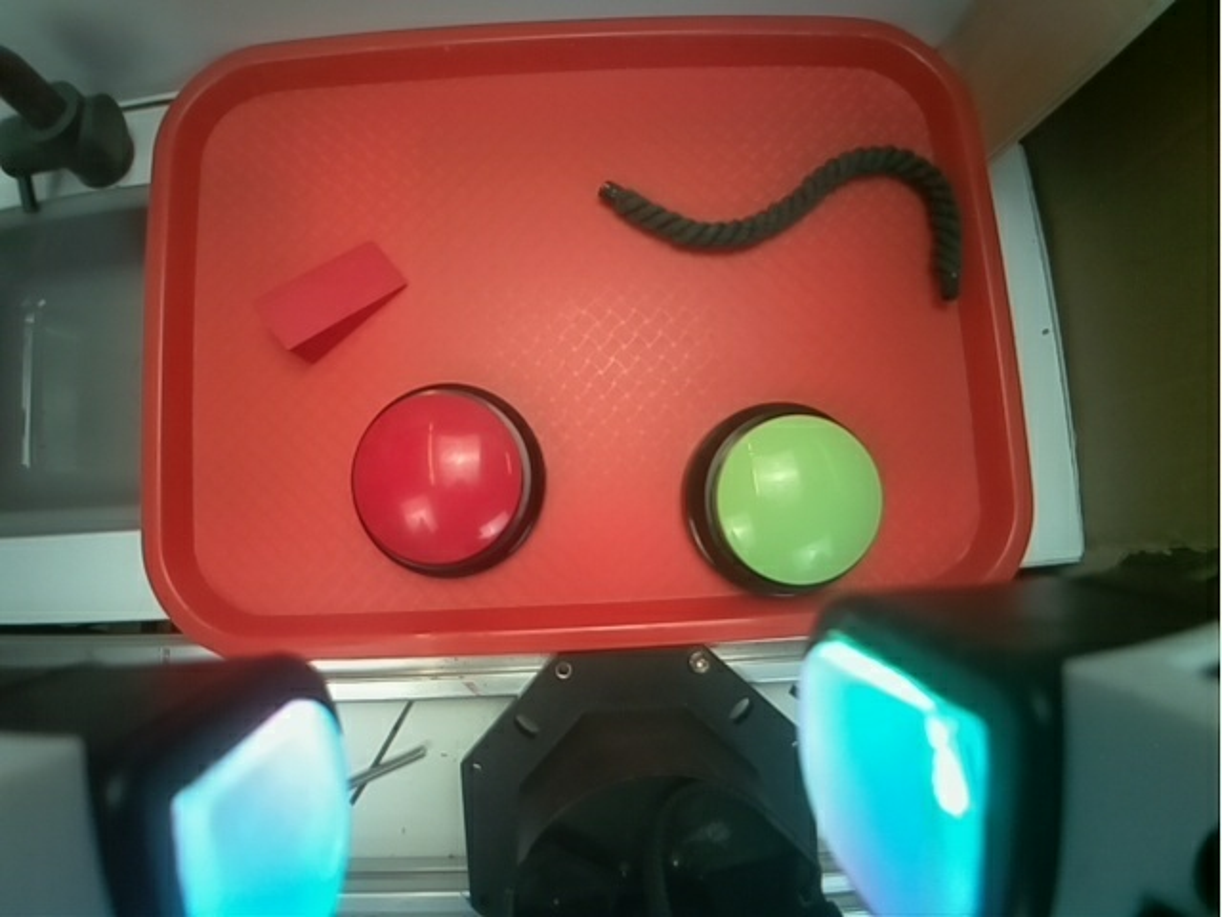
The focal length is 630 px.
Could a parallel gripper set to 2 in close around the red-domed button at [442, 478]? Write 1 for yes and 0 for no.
0
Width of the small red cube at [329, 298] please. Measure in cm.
Approximately 3.4 cm
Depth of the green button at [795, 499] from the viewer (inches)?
Approximately 10.4 in
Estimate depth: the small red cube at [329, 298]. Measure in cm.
Approximately 28.9 cm
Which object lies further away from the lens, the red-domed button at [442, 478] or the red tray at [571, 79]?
The red tray
